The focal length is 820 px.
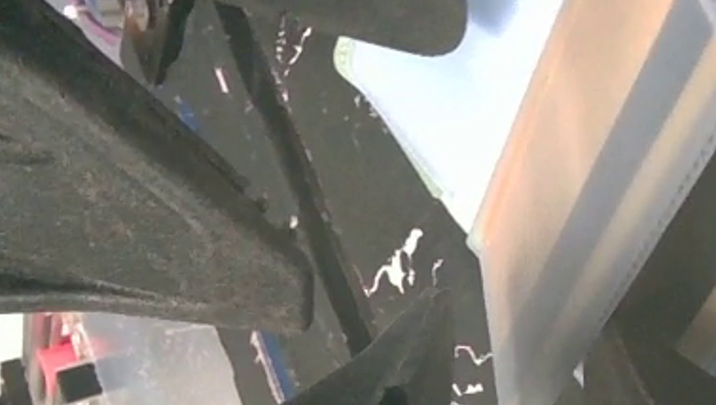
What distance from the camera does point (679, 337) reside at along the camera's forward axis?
0.133 m

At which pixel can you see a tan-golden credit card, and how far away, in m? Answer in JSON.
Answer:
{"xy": [614, 105], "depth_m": 0.123}

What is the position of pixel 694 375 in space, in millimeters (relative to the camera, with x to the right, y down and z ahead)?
(39, 20, 91)

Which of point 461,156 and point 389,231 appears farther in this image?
point 389,231

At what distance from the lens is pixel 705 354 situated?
0.129m

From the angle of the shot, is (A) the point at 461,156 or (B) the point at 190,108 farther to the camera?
(B) the point at 190,108

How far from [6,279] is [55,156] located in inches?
0.98

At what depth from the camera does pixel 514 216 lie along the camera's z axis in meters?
0.161

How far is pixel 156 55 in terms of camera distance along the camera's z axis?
395 millimetres

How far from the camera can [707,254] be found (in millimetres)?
125

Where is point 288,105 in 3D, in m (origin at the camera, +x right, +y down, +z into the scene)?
(-0.022, -0.033, 0.287)

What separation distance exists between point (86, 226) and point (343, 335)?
195 millimetres

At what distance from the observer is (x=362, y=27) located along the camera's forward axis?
0.168 meters

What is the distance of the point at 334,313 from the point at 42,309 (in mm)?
184

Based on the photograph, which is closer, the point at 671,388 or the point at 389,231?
the point at 671,388

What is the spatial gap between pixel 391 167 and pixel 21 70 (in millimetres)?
147

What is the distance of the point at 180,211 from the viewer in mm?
99

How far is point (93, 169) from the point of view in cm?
9.8
